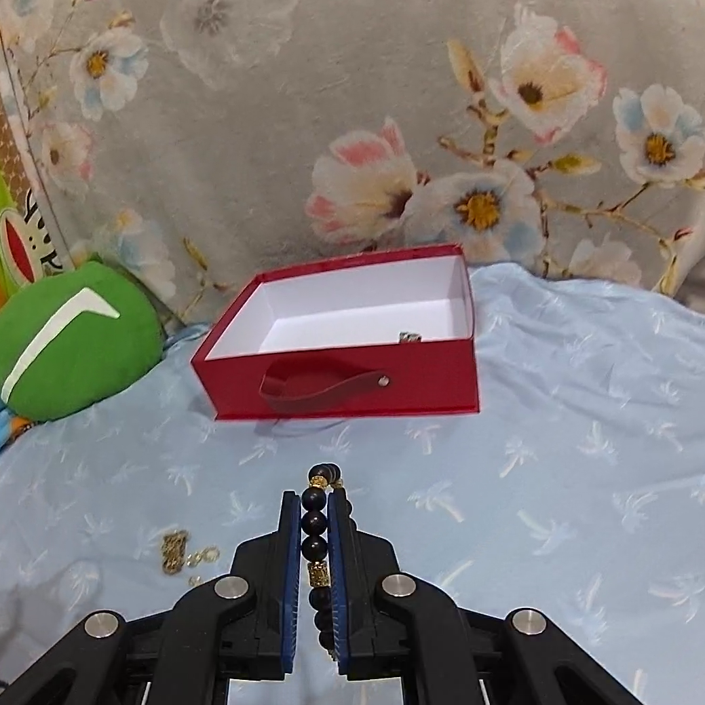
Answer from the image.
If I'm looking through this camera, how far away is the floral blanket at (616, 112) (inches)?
About 14.0 in.

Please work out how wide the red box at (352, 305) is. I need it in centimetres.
roughly 36.2 cm

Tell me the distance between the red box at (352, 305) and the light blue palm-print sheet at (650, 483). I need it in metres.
Estimated: 0.498 m.

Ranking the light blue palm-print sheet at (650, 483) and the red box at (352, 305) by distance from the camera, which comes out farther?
The more distant is the red box.

